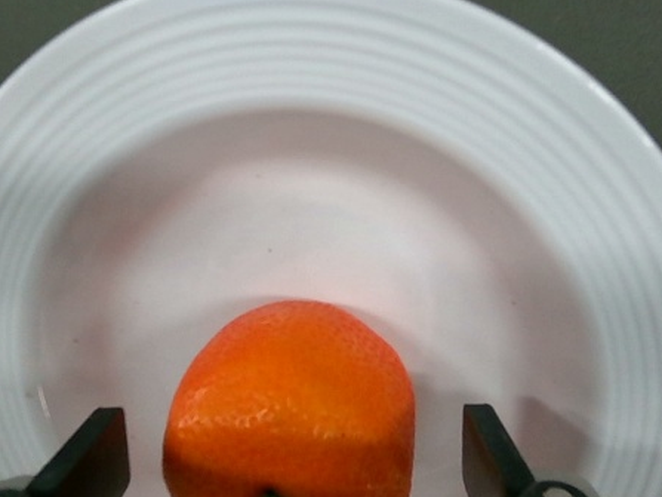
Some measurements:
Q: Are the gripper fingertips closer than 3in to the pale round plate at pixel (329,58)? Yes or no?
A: No.
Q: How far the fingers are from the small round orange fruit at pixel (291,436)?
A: 3.8cm.
